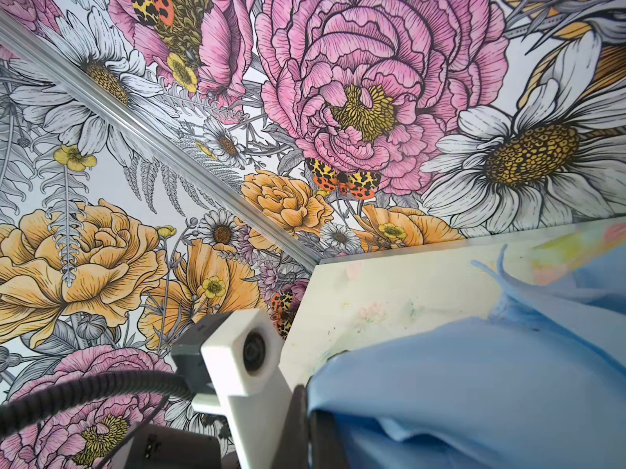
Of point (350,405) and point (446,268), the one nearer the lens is point (350,405).
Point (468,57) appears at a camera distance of 11.8 inches.
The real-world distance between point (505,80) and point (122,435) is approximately 35.3 inches.
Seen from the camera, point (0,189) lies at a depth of 20.1 inches.
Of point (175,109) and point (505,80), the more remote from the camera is point (175,109).
